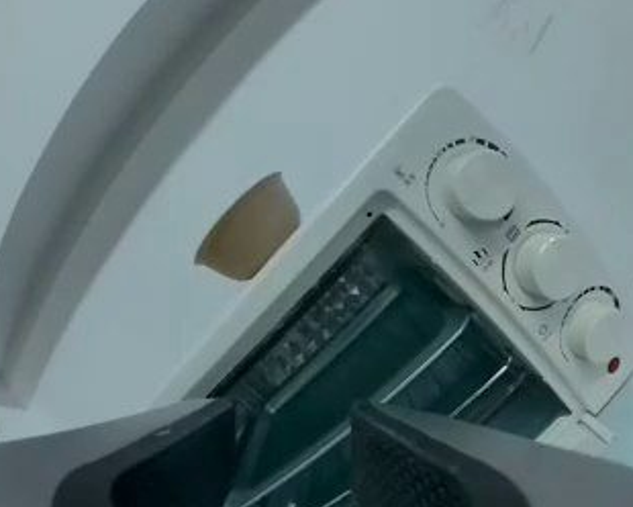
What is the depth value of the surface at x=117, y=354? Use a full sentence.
From the viewpoint of this photo, the surface at x=117, y=354 is 609 mm away.

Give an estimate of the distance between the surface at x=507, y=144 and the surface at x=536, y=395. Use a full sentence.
A straight line from the surface at x=507, y=144 to the surface at x=536, y=395 would be 199 mm long.

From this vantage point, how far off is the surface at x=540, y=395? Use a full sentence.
From the lens, the surface at x=540, y=395 is about 207 mm away.

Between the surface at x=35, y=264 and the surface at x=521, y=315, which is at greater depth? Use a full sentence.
Of the two, the surface at x=35, y=264 and the surface at x=521, y=315, the farther is the surface at x=35, y=264.

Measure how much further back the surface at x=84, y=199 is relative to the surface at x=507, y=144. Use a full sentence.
Behind the surface at x=507, y=144, at a greater camera distance, sits the surface at x=84, y=199, by 417 mm.

